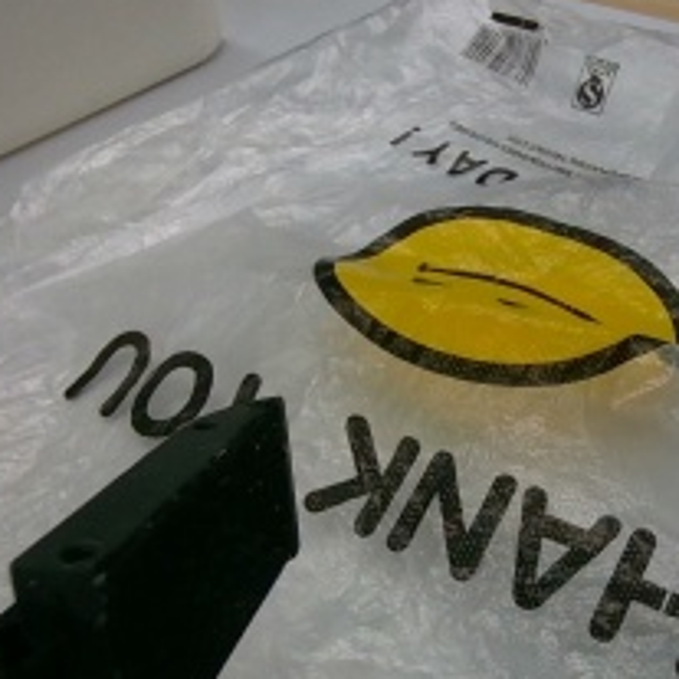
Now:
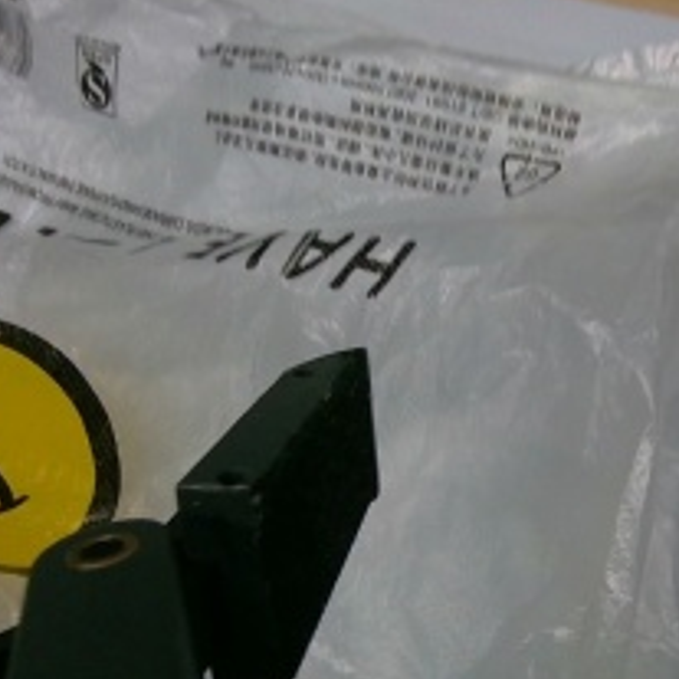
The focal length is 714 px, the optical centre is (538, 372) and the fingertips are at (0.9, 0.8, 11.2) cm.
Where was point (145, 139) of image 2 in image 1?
[632, 129]
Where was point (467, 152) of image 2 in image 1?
out of view
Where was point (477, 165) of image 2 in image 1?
out of view
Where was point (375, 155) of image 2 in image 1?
out of view
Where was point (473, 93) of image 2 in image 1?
out of view
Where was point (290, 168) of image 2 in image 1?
out of view
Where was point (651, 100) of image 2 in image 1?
out of view
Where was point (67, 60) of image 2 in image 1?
[569, 73]
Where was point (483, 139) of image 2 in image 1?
out of view
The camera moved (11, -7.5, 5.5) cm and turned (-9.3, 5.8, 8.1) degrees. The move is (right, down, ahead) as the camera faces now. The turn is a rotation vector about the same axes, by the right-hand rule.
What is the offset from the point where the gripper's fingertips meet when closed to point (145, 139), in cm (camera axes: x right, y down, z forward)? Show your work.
In image 1: (632, 129)
Lens distortion: small
Without the rotation = (632, 129) rotated by (9.3, -5.8, -8.1) degrees = (517, -14)
Parallax in x = 517 − 145 = 372 px
Pixels from centre = 517 − 538 = -21 px
Depth = (focal length × move right − pixels from centre × move ahead) / parallax = (714 × 11 − (-21) × 5.5) / 372 = (7854 − (-115.5)) / 372 = 7969.5 / 372 = 21.4 cm
Right of the camera ≈ -11.9 cm
Down from the camera ≈ -7.1 cm
From the fingertips = (right, down, depth) − fingertips = (-11.9, -7.1, 21.4) − (0.9, 0.8, 11.2) = (-12.8, -7.9, 10.2) cm
If I closed now, would that point be between the fingertips? no
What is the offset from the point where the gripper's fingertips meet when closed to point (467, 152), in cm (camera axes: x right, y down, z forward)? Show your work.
In image 1: out of view, so can't triangulate
Depth by eye ≈ 17.7 cm
Right of the camera = (x − centre x) × depth / focal length = (467 − 538) × 17.7 / 714 = -1.8 cm
Down from the camera = (y − centre y) × depth / focal length = (152 − 372) × 17.7 / 714 = -5.5 cm
From the fingertips = (right, down, depth) − fingertips = (-1.8, -5.5, 17.7) − (0.9, 0.8, 11.2) = (-2.7, -6.3, 6.5) cm
If I closed now, would that point be between the fingertips? no
